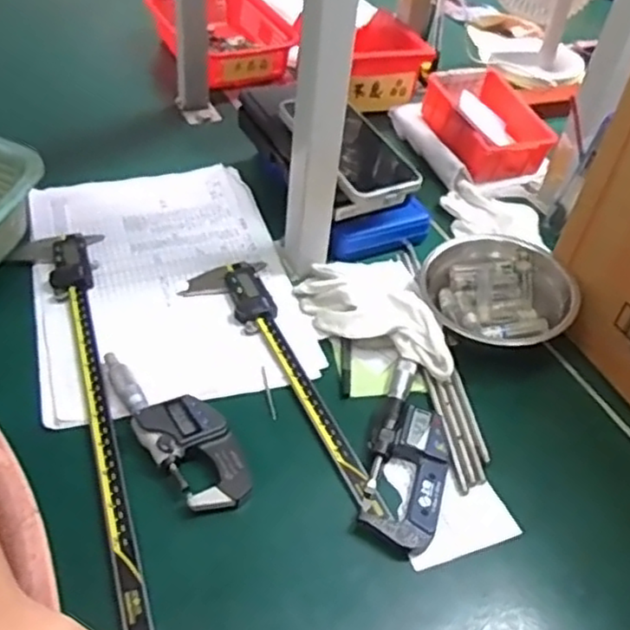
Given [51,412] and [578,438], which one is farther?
[578,438]

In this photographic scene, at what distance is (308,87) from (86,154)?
347 mm

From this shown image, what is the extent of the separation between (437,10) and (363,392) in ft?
1.86

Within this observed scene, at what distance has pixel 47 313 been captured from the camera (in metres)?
0.56

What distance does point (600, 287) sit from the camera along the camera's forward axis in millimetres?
551

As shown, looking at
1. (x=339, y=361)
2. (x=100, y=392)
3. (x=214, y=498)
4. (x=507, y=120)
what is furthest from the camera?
(x=507, y=120)

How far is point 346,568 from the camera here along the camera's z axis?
1.431 feet

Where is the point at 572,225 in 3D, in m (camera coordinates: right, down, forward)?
(0.214, -0.074, 0.571)

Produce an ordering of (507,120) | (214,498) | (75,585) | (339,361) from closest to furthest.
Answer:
(75,585)
(214,498)
(339,361)
(507,120)

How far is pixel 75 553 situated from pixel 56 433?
10.2cm

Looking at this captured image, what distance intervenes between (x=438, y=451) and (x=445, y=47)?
61.5 cm

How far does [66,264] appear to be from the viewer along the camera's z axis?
23.17 inches

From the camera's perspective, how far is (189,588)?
0.41 m

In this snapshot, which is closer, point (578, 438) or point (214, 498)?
point (214, 498)

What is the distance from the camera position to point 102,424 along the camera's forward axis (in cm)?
48.8

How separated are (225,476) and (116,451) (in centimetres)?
7.9

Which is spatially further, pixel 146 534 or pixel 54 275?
pixel 54 275

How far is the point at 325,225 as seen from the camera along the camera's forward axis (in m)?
0.60

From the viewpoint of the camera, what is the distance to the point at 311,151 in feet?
1.77

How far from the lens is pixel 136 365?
525mm

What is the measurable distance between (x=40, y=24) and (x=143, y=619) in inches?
38.86

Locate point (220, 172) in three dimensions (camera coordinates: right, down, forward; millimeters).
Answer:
(-98, -149, 718)

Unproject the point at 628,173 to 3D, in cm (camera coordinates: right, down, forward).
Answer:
(23.2, -10.4, 50.8)
